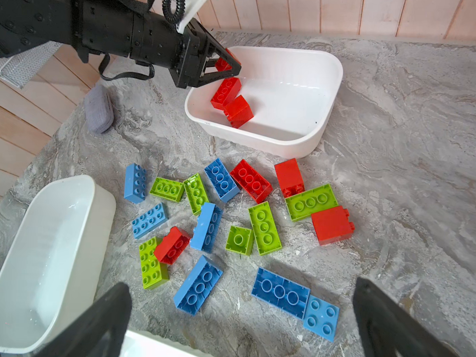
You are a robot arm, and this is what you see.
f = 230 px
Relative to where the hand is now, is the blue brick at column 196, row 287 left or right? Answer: Left
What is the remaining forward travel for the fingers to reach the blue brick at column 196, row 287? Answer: 6 in
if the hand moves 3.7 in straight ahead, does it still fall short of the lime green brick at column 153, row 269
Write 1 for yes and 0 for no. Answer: 1
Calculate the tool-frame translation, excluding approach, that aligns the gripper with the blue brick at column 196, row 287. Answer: Left: 2 in, down: 7 in
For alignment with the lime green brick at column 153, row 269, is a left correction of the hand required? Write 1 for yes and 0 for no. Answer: 1
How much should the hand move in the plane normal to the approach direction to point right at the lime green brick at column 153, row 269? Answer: Left: 5 in, down: 8 in
